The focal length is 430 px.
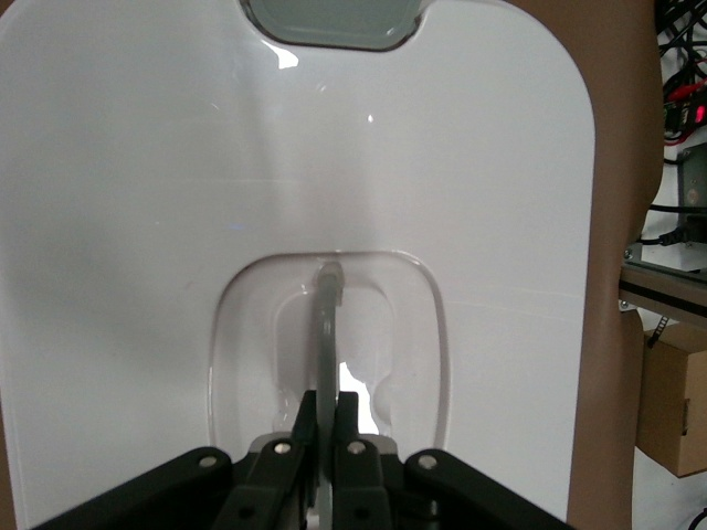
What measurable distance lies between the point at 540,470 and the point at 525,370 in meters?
0.050

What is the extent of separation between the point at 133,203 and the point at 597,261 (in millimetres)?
469

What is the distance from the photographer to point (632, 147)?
1.476ft

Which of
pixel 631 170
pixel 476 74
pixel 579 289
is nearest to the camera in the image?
pixel 476 74

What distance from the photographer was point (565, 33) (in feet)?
1.349

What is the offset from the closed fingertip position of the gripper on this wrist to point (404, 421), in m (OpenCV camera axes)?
(0.030, 0.001, 0.014)

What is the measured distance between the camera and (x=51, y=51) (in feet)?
0.442

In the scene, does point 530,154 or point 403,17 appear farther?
point 530,154

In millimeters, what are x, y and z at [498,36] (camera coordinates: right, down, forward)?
(53, -87, 159)

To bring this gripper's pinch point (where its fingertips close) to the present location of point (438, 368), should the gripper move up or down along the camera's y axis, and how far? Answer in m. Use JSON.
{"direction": "up", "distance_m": 0.022}

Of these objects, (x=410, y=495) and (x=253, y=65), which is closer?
(x=410, y=495)

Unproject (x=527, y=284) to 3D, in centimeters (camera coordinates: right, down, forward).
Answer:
(7.1, 0.6, 17.8)

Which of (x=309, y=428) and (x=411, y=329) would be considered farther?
(x=411, y=329)

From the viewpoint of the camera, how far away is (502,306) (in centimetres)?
17.7

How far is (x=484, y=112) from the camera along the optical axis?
163mm

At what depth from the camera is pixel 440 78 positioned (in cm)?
15.8

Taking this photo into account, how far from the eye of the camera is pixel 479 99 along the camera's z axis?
0.531ft

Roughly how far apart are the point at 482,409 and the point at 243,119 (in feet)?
0.489

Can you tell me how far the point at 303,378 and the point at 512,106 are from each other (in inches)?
5.24

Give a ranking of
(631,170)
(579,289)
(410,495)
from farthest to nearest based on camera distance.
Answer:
(631,170) > (579,289) > (410,495)

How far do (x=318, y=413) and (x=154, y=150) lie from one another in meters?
0.105

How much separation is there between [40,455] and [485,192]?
0.625 feet

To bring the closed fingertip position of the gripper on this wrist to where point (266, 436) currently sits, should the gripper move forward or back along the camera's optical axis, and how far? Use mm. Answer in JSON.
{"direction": "back", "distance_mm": 31}

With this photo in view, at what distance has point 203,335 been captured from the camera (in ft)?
0.519

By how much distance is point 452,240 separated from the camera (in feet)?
0.556

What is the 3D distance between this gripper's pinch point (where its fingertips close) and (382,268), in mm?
66

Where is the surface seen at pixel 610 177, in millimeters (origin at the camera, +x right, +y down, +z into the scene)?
(271, -99, 454)
